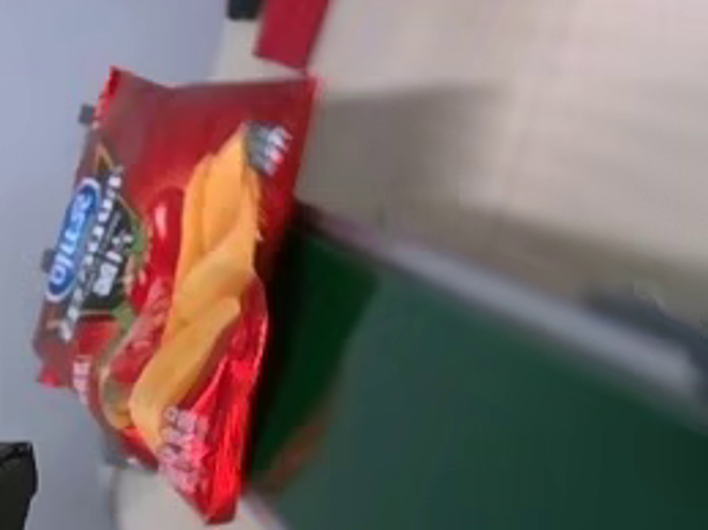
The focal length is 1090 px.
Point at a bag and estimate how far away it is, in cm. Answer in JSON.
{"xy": [168, 285], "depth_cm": 37.8}
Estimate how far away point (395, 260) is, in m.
0.29
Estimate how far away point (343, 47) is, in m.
0.52
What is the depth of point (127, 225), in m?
0.42
